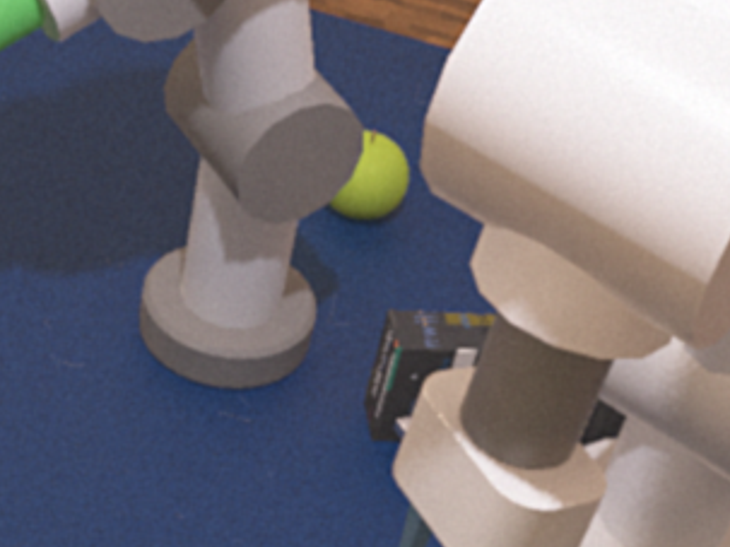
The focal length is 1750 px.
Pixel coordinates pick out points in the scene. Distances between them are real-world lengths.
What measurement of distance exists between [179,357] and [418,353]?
0.544 feet

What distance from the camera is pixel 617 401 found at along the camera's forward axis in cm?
103.0

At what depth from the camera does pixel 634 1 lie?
2.032ft

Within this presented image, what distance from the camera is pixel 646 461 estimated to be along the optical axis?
1.050 metres

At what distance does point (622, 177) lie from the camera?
59.7 centimetres

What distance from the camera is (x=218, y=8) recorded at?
1.004 metres

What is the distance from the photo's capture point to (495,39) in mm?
617

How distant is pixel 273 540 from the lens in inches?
42.83

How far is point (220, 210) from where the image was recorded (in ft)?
3.675

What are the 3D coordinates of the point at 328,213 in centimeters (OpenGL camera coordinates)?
(-2.8, 4.6, -135.2)

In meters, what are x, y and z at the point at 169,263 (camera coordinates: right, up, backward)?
(-0.135, 0.007, -1.217)

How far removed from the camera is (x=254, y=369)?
117.3 cm

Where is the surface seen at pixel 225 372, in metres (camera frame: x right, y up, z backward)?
(-0.093, -0.066, -1.170)
